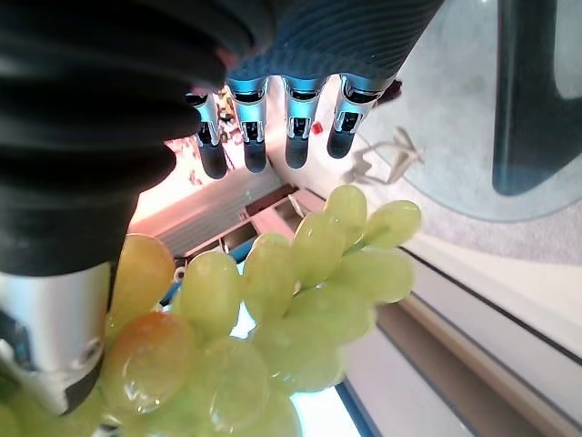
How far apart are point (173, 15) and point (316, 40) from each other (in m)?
0.035

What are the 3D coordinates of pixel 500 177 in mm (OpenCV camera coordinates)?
(439, -109, 570)

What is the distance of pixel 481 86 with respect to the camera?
49.7 cm

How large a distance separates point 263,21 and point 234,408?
7.8 cm

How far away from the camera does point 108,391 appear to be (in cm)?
6.3

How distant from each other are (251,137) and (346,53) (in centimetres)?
7.6

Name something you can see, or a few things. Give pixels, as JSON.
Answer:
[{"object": "grapes", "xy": [272, 309]}]

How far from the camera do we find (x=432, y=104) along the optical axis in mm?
614

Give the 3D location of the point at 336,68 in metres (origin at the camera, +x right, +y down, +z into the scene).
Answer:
(0.015, -0.044, 0.077)

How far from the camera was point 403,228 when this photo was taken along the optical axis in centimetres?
9.9

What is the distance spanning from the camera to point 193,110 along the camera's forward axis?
54 mm

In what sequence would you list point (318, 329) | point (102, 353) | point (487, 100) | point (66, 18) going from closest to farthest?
1. point (66, 18)
2. point (102, 353)
3. point (318, 329)
4. point (487, 100)

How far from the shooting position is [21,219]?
0.043m

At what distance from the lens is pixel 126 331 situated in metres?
0.070

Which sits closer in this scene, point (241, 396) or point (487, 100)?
point (241, 396)

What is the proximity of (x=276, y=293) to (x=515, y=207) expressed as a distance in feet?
2.292

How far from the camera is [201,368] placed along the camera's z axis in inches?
2.86

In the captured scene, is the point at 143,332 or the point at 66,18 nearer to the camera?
the point at 66,18
